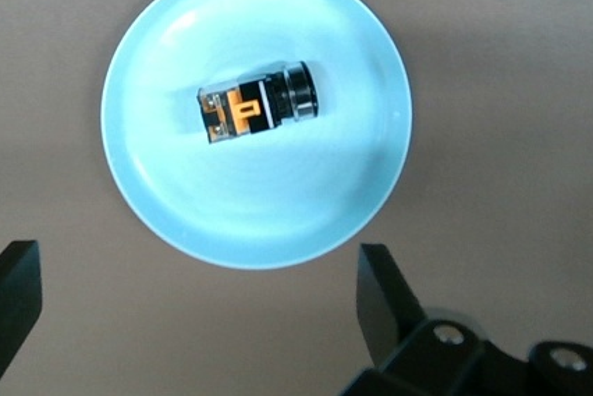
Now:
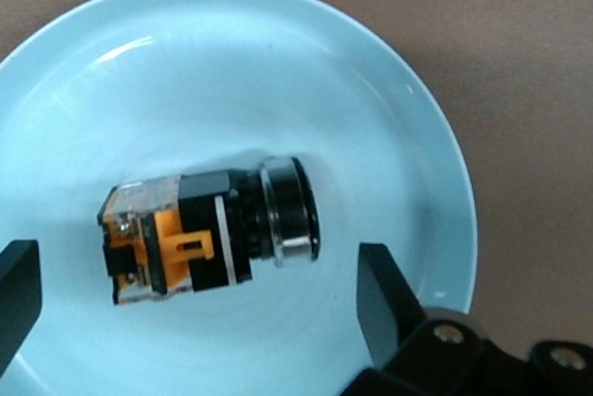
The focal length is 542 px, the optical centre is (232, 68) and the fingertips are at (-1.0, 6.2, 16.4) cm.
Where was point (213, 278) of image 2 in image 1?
[261, 126]
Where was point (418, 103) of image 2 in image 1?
[374, 30]
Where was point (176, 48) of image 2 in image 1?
[230, 5]
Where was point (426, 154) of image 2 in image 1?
[380, 58]
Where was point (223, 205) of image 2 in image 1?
[263, 86]
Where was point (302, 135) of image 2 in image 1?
[307, 51]
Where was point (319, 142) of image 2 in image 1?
[317, 55]
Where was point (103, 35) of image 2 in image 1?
[187, 1]
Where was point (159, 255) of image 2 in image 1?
[231, 115]
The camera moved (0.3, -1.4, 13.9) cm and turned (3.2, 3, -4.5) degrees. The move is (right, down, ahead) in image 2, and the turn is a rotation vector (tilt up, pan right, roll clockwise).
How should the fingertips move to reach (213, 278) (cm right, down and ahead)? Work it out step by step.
Same point in image 1: (261, 126)
Lens distortion: small
Corrected for the turn = (261, 126) rotated by (-3.2, -3, 4.5) degrees = (227, 158)
Shift in y = 158 - 278 = -120 px
Pixels from centre = 158 - 68 = 90 px
Depth = (focal length × move down - pixels from centre × move ahead) / shift = (542 × (-1.4) - 90 × 13.9) / (-120) = (-758.8 - 1251) / (-120) = -2009.8 / (-120) = 16.7 cm
Right of the camera = (x - centre x) × depth / focal length = (213 - 232) × 16.7 / 542 = -0.6 cm
Down from the camera = (y - centre y) × depth / focal length = (278 - 68) × 16.7 / 542 = 6.5 cm
Offset = (right, down, depth) - fingertips = (-0.6, 6.5, 16.7) - (-1.0, 6.2, 16.4) = (0.4, 0.3, 0.3) cm
Is that point where the fingertips would close? yes
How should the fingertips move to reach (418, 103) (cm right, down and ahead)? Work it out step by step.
Same point in image 1: (374, 30)
Lens distortion: small
Corrected for the turn = (374, 30) rotated by (-3.2, -3, 4.5) degrees = (345, 71)
Shift in x = 345 - 418 = -73 px
Pixels from centre = 345 - 232 = 113 px
Depth = (focal length × move right - pixels from centre × move ahead) / shift = (542 × 0.3 - 113 × 13.9) / (-73) = (162.6 - 1570.7) / (-73) = -1408.1 / (-73) = 19.3 cm
Right of the camera = (x - centre x) × depth / focal length = (418 - 232) × 19.3 / 542 = 6.6 cm
Down from the camera = (y - centre y) × depth / focal length = (103 - 68) × 19.3 / 542 = 1.2 cm
Offset = (right, down, depth) - fingertips = (6.6, 1.2, 19.3) - (-1.0, 6.2, 16.4) = (7.6, -5.0, 2.9) cm
Is that point where the fingertips would close? no
